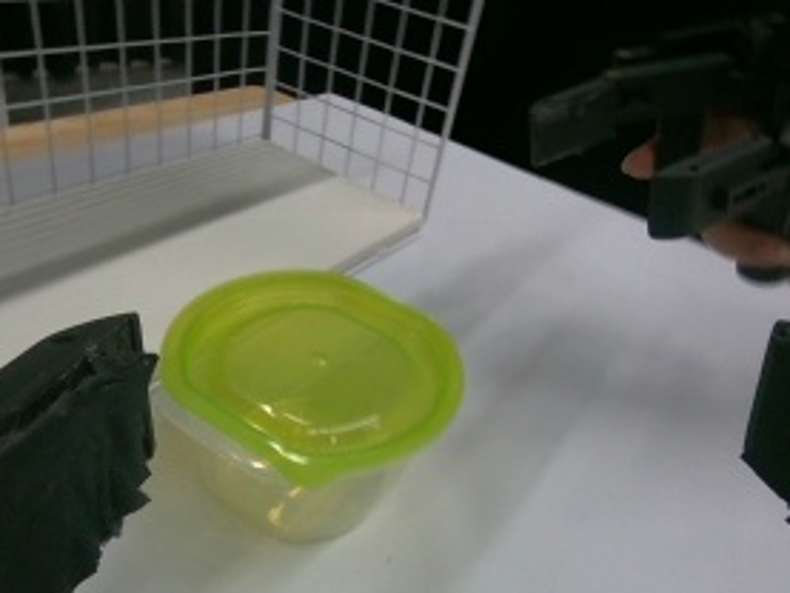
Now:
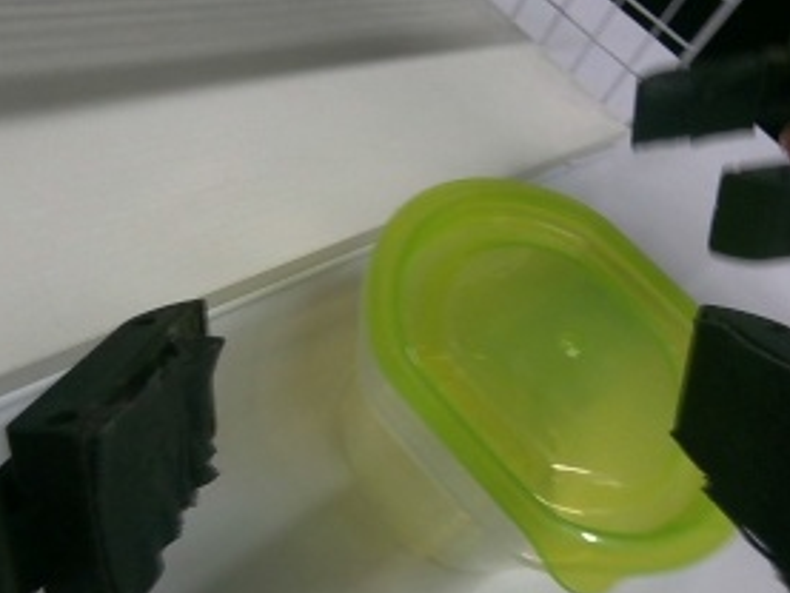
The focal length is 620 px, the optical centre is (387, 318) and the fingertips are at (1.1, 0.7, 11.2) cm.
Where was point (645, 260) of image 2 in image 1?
[379, 291]
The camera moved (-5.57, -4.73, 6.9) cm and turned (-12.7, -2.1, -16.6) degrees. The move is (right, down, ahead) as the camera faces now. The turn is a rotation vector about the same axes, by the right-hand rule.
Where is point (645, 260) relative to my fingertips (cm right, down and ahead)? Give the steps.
Same point in image 1: (379, 291)
Lens distortion: small
Corrected for the turn = (379, 291) rotated by (12.7, 2.1, 16.6) degrees = (430, 154)
Disparity in x = 430 - 645 = -215 px
Pixels from centre = 430 - 387 = 43 px
Depth = (focal length * move right - pixels from centre * move ahead) / disparity = (620 * (-5.57) - 43 * 6.9) / (-215) = (-3453.4 - 296.7) / (-215) = -3750.1 / (-215) = 17.4 cm
Right of the camera = (x - centre x) * depth / focal length = (645 - 387) * 17.4 / 620 = 7.2 cm
Down from the camera = (y - centre y) * depth / focal length = (260 - 318) * 17.4 / 620 = -1.6 cm
Offset = (right, down, depth) - fingertips = (7.2, -1.6, 17.4) - (1.1, 0.7, 11.2) = (6.1, -2.3, 6.2) cm
If I closed now, would that point be between the fingertips? no
